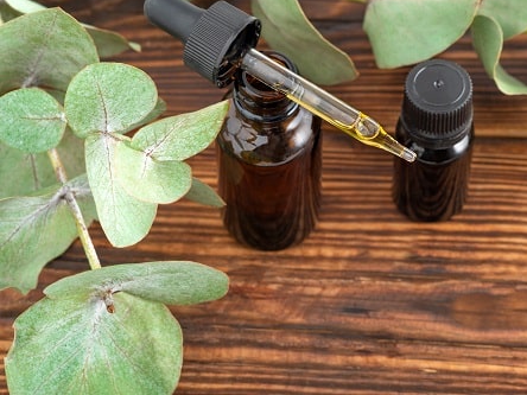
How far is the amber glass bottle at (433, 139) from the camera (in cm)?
57.7
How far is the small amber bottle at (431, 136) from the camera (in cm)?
57.7
